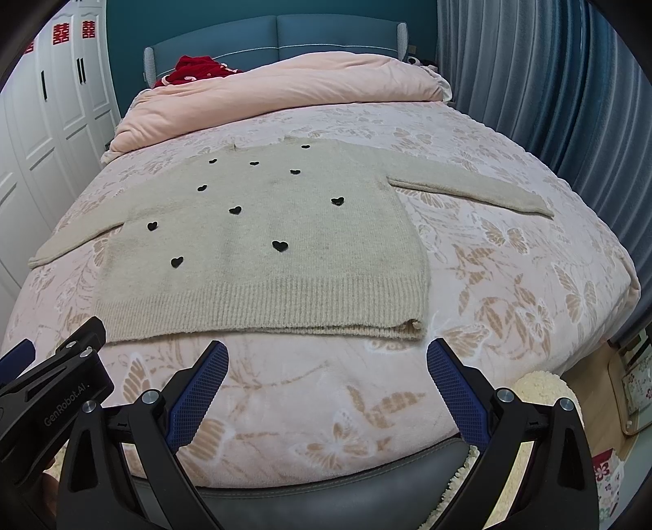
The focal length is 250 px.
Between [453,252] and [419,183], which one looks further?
[419,183]

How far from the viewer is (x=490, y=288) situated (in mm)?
277

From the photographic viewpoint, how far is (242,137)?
25.82 inches

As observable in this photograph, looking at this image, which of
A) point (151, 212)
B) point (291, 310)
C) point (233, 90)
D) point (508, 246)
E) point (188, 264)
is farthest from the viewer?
point (233, 90)

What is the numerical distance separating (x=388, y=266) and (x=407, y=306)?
0.061 m

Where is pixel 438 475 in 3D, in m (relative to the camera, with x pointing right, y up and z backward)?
(0.103, -0.186, -0.162)

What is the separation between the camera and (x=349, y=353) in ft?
0.766

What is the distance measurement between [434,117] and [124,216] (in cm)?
117.6

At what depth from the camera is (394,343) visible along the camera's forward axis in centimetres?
23.9

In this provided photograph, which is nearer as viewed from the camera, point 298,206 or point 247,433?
point 247,433

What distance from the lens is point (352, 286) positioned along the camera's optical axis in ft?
0.893

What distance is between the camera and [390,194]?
1.284 feet

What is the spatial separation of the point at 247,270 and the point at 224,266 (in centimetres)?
3.3

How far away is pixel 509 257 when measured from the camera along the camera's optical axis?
31.7 centimetres

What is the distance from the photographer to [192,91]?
781 millimetres

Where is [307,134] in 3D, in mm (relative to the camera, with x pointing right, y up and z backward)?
(-56, 400, -642)

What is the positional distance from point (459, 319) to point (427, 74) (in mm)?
1576

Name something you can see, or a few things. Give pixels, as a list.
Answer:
- cream rug (538, 387)
